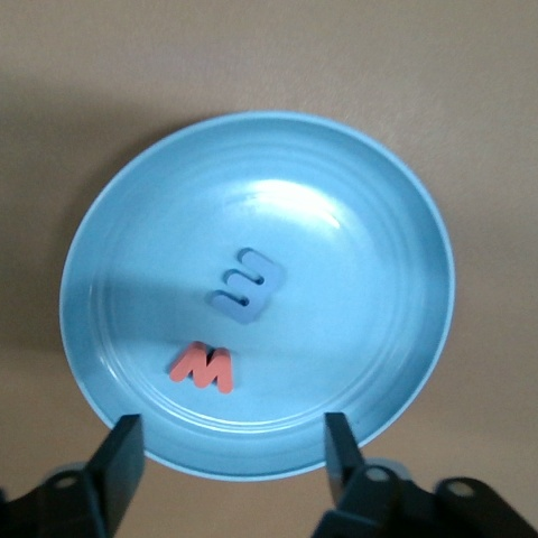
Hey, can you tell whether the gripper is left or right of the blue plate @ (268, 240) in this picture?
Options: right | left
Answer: left
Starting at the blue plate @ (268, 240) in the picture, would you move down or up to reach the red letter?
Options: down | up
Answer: down
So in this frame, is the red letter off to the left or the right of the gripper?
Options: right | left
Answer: left
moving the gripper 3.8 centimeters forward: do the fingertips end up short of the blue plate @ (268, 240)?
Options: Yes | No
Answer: Yes
